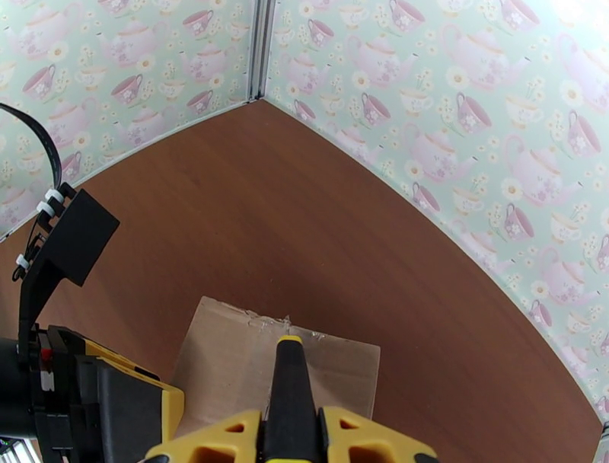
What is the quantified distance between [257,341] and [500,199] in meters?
0.45

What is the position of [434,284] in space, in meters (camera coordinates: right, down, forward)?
(0.210, 0.044, 0.450)

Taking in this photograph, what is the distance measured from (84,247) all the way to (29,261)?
0.04 metres

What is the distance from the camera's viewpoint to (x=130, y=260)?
15.79 inches

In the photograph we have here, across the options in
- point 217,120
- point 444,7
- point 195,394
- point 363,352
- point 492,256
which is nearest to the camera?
point 195,394

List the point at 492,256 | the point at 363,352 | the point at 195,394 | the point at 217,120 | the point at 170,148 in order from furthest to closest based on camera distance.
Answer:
the point at 217,120 > the point at 170,148 > the point at 492,256 > the point at 363,352 > the point at 195,394

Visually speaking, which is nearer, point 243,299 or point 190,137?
point 243,299

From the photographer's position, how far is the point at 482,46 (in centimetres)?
31.4

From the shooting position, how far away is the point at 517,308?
449 millimetres

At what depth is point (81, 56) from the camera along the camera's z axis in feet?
1.16

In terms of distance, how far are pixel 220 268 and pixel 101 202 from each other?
24.4 centimetres

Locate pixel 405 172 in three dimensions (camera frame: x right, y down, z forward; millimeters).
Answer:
(204, -153, 555)

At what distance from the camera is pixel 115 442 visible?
116 mm

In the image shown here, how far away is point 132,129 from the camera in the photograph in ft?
1.80

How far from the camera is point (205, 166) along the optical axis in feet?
1.70

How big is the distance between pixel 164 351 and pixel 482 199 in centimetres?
52.3

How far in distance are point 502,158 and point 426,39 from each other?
219mm

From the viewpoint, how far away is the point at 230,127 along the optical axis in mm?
587

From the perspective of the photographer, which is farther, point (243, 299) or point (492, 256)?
point (492, 256)

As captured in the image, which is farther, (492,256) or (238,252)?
(492,256)

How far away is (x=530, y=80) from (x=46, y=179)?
82.9 centimetres

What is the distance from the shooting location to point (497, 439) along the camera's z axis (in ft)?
1.05

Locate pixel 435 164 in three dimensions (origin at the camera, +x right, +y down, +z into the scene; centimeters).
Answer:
(24.2, -15.7, 49.6)
